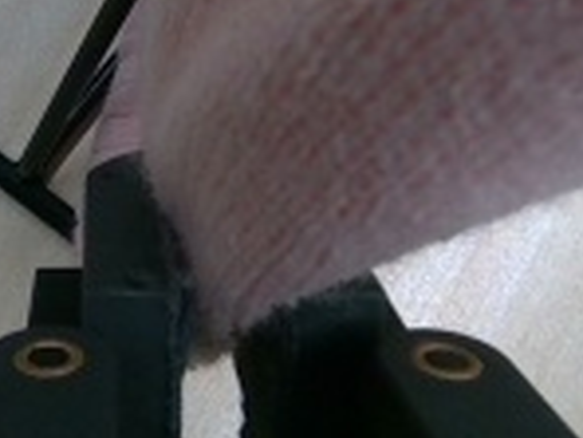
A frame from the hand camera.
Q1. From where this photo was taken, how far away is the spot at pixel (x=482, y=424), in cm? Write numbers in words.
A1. Seven centimetres

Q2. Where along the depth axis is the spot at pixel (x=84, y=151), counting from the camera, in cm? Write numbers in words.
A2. Fourteen centimetres

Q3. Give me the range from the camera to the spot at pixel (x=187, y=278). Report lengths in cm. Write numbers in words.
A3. Nine centimetres

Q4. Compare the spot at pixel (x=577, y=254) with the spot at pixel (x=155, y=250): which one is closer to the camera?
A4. The spot at pixel (x=155, y=250)

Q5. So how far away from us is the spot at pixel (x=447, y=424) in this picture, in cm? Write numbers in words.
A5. Seven centimetres

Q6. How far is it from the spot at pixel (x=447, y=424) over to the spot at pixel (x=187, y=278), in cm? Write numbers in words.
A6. Three centimetres

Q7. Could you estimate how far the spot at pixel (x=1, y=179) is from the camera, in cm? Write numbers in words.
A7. Thirteen centimetres

